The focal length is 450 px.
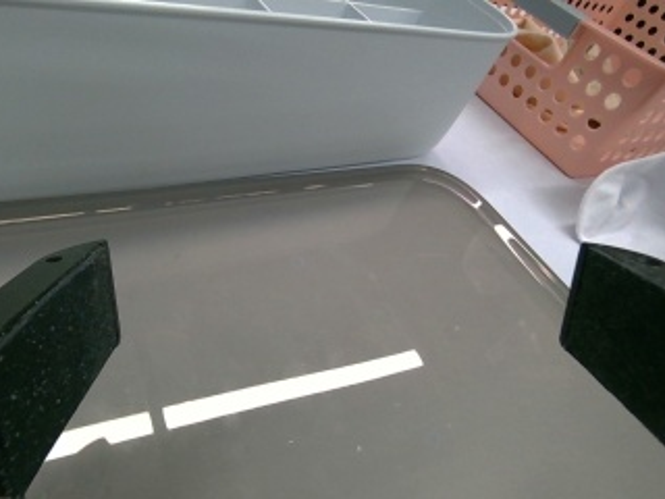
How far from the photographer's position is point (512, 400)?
173 mm

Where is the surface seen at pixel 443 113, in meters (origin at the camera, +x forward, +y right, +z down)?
(0.245, 0.058, -0.072)

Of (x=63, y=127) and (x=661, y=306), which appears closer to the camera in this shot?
(x=661, y=306)

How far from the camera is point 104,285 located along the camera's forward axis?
0.08m

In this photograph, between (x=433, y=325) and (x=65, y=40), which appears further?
(x=433, y=325)

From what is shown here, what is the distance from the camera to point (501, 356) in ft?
0.61

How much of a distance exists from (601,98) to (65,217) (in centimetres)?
31.1

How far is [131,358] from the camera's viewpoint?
0.434 feet

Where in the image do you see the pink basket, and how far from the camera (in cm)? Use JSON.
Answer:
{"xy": [612, 98], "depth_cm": 29.3}

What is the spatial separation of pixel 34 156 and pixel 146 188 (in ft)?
0.14

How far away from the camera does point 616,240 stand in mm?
279

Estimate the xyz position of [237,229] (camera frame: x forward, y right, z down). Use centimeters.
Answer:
(18.1, -3.9, -0.8)

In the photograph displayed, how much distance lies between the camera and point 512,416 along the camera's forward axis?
0.17 m

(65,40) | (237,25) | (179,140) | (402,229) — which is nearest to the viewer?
(65,40)

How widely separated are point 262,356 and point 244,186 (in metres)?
0.08

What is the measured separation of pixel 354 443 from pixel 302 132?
127 mm

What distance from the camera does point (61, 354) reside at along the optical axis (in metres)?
0.07

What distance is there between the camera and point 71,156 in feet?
0.48
